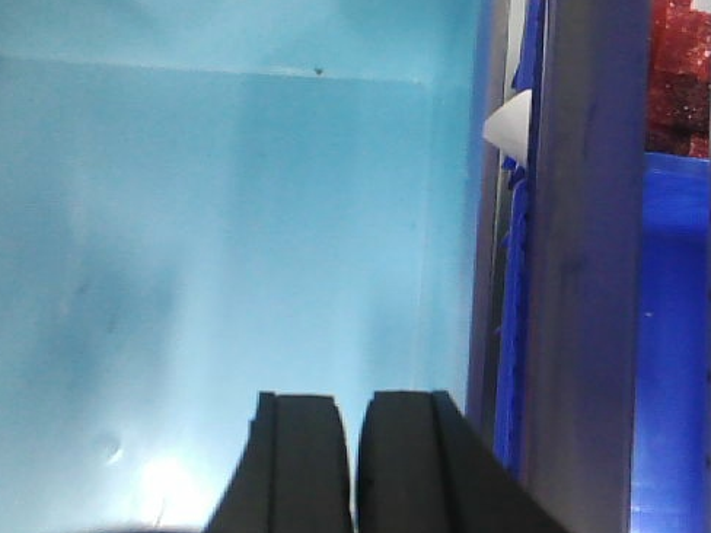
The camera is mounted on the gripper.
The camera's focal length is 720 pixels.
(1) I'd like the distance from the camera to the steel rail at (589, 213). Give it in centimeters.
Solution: It's roughly 24.8 centimeters from the lens.
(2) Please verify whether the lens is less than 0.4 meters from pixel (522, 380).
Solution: Yes
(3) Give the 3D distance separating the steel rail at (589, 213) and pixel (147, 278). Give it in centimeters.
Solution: It's about 15.8 centimeters.
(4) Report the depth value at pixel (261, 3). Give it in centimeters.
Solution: I'd say 23.6 centimeters.
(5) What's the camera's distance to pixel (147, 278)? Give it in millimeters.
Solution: 264 millimeters.
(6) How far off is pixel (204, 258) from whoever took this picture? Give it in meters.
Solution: Looks like 0.264 meters.
